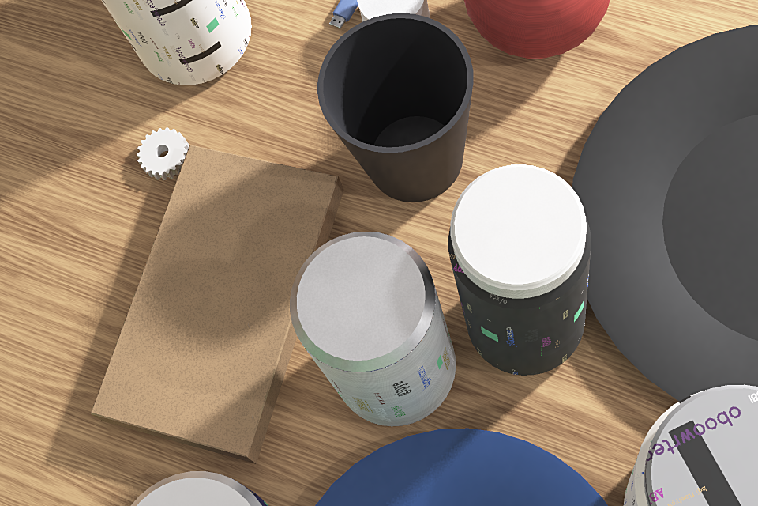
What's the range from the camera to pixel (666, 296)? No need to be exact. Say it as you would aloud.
sixty-one centimetres
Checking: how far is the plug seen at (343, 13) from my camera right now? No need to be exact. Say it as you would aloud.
seventy centimetres
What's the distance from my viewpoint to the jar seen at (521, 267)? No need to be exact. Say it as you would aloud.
forty-nine centimetres
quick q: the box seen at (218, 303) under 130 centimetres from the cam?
yes
